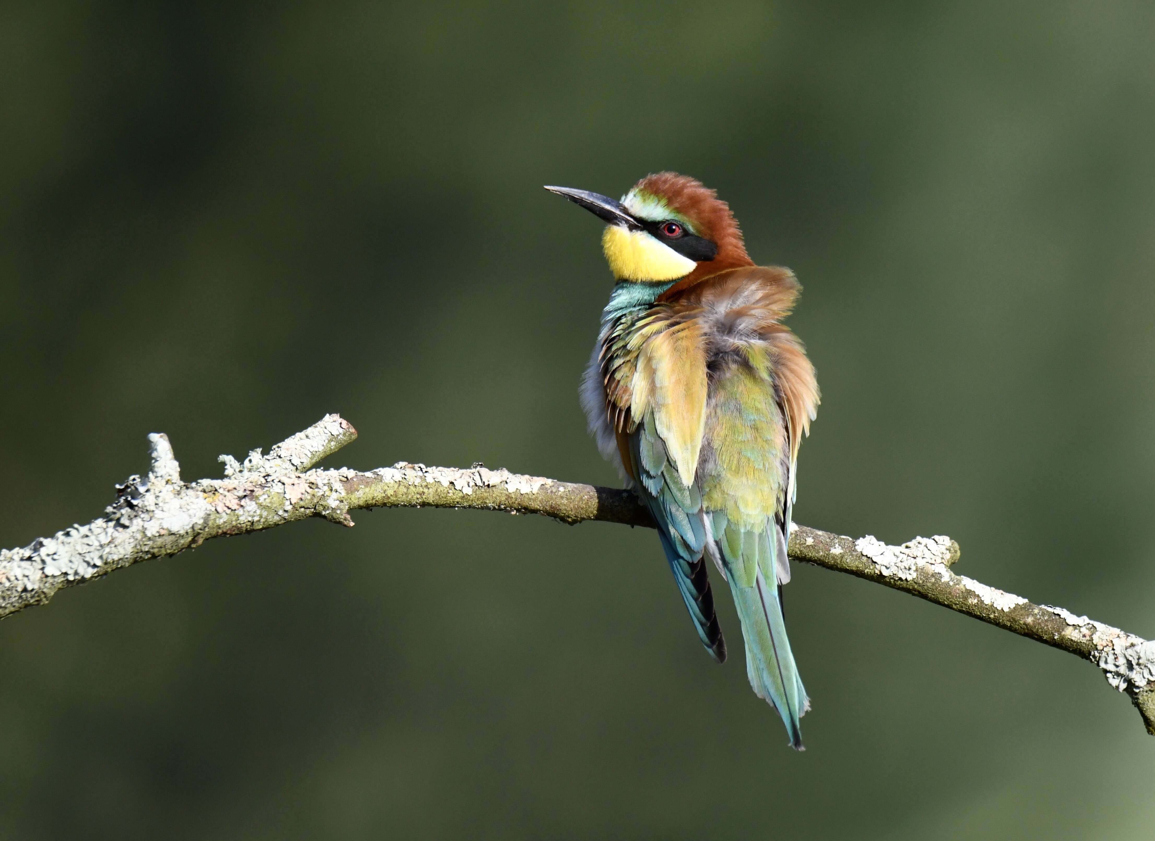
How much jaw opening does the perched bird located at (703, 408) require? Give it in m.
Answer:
0.079
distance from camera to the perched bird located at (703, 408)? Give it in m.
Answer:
0.534
